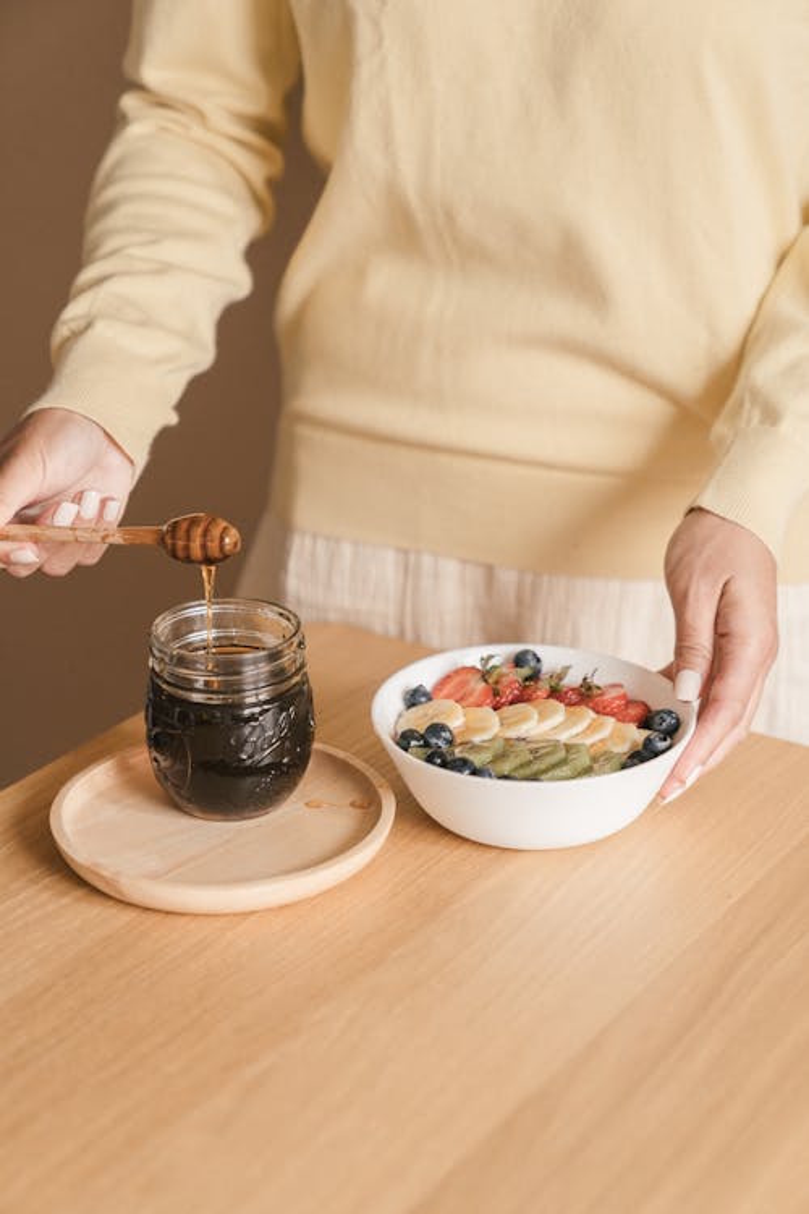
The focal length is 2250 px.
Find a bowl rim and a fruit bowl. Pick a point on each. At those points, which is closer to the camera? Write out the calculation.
Bowl rim: pixel (504, 648), depth ≈ 117.3 cm
Fruit bowl: pixel (520, 795), depth ≈ 102.6 cm
Comparison: 102.6 < 117.3
Closer to the camera: fruit bowl
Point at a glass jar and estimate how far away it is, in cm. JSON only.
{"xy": [228, 706], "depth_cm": 104.1}
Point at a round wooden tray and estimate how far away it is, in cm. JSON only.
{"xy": [219, 853], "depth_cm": 104.3}
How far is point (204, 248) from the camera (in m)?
1.391
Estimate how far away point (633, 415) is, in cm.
129.9
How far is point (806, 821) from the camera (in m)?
1.088
